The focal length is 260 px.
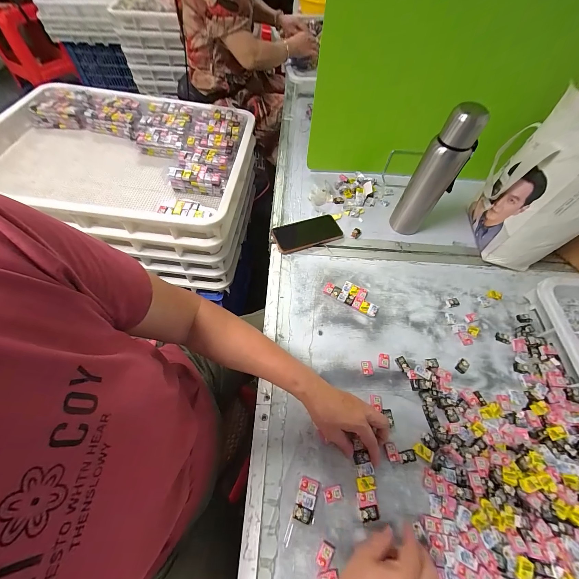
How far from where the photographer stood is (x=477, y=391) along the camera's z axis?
0.47 m

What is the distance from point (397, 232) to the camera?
678 mm

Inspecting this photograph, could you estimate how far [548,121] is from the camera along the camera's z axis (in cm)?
46.9

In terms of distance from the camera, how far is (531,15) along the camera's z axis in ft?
1.35

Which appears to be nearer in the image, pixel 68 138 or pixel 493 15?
pixel 493 15

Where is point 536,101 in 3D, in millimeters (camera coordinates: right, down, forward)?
(563, -429, 598)

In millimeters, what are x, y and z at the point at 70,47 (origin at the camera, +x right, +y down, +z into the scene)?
(-1303, -1437, 1556)

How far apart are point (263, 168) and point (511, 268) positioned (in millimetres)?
1305

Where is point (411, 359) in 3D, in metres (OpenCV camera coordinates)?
(0.235, 0.136, 0.504)

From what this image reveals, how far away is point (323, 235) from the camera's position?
638 millimetres

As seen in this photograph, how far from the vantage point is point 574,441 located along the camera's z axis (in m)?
0.42

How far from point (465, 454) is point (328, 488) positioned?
0.742 feet

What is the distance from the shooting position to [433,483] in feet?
1.30

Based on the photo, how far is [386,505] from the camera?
392 mm

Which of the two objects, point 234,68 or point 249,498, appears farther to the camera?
point 234,68

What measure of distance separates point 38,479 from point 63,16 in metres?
2.27

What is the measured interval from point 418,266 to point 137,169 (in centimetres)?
74.6

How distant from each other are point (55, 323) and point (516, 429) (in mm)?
643

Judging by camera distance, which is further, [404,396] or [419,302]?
[419,302]

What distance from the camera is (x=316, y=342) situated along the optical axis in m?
0.52

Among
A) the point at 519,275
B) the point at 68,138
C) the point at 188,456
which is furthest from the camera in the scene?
the point at 68,138

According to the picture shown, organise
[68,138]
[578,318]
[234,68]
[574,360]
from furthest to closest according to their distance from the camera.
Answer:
[234,68]
[68,138]
[578,318]
[574,360]

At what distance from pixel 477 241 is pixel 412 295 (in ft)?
0.75
